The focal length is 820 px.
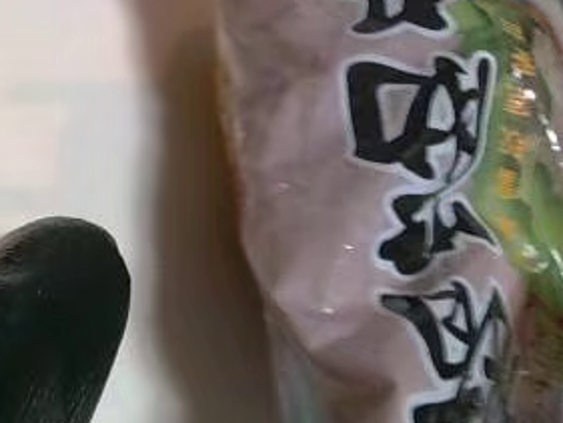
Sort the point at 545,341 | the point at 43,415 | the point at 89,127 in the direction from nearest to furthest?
the point at 43,415 < the point at 545,341 < the point at 89,127

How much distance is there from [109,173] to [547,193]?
0.228ft

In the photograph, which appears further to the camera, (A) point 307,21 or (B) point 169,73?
(B) point 169,73

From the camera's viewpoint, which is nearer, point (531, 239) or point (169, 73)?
point (531, 239)

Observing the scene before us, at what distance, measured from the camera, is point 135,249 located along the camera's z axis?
126 mm

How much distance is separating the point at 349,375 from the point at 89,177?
0.204 feet

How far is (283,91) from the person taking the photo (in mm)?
112

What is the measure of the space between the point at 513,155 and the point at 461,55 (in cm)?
1.7

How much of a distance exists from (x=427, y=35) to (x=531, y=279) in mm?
39

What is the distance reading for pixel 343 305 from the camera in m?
0.09

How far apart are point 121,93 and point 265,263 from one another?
0.06m

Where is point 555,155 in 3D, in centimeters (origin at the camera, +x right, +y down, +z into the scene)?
(4.3, -0.9, 12.6)

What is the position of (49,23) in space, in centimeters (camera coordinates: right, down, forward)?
(-4.3, -3.5, 15.1)

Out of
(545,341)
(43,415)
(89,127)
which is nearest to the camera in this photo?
(43,415)

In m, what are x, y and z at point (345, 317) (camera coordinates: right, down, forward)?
(0.007, 0.012, 0.092)

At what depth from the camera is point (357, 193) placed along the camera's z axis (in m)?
0.10

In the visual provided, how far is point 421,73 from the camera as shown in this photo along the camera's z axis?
0.378ft

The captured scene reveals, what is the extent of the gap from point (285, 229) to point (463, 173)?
28mm

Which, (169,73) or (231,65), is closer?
(231,65)

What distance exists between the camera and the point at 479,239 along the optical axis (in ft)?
0.35

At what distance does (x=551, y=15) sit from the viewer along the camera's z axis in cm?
14.5

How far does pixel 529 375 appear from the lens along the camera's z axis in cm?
10.6

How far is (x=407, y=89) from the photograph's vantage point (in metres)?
0.11
